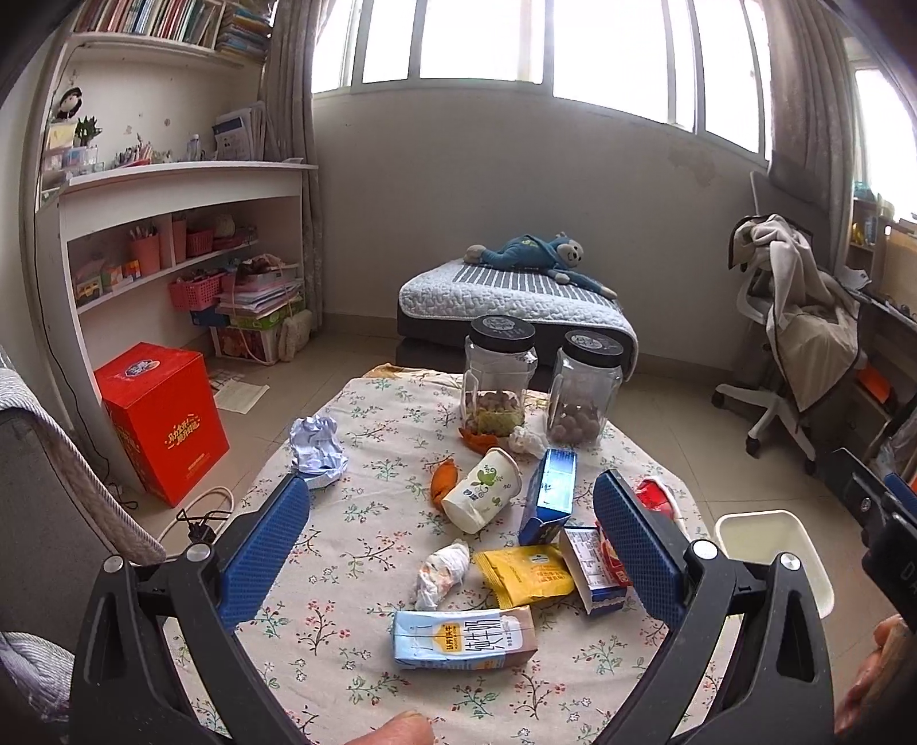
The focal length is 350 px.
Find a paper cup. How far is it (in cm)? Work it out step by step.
Position in the image: (492, 485)
Endpoints: (455, 524), (514, 460)
Size in pixels = √((514 - 455)² + (524 - 460)²) = 87 px
Actual size ≈ 9.5 cm
Distance = focal length · actual size / size in pixels = 350 · 9.5 / 87 = 38.2 cm
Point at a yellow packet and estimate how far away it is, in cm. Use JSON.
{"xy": [523, 575], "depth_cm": 29.9}
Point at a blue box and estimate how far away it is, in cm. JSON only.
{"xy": [549, 502], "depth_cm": 35.2}
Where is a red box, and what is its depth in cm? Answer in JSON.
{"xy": [157, 396], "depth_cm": 55.1}
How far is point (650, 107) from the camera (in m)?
0.92
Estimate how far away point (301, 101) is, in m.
0.94
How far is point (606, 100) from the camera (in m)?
0.95
